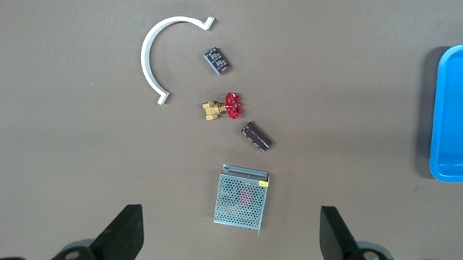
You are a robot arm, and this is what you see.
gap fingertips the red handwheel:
41.0 cm
